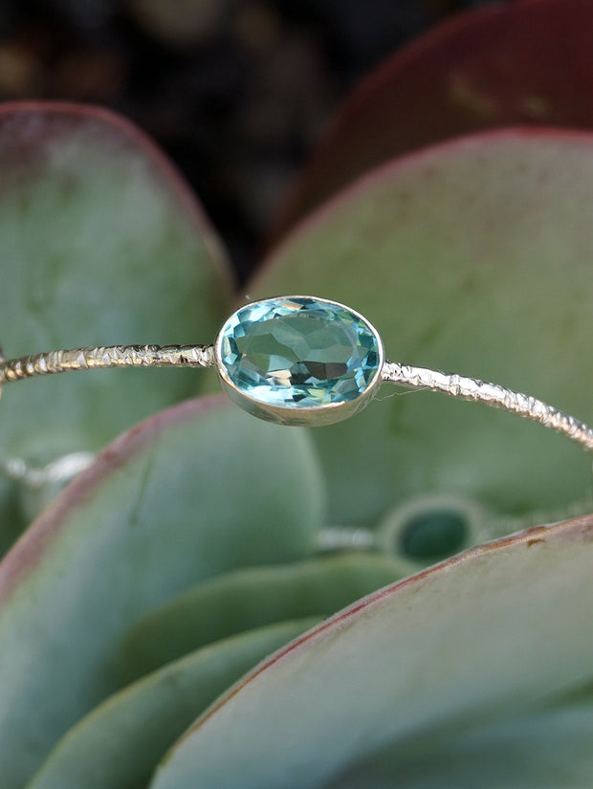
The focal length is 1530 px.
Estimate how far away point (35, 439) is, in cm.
16.7
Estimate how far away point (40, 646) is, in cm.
13.2
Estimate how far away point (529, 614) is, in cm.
12.4
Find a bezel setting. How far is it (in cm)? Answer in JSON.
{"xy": [298, 408], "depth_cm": 13.7}
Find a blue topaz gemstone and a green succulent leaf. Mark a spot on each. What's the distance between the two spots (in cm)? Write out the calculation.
Blue topaz gemstone: at (299, 359), depth ≈ 14.0 cm
Green succulent leaf: at (252, 603), depth ≈ 13.8 cm
Offset across the image ≈ 2.2 cm
Depth offset = 14.0 − 13.8 = 0.2 cm
Total distance = √(offset across the image² + depth offset²) = √(2.2² + 0.2²) = 2.2 cm
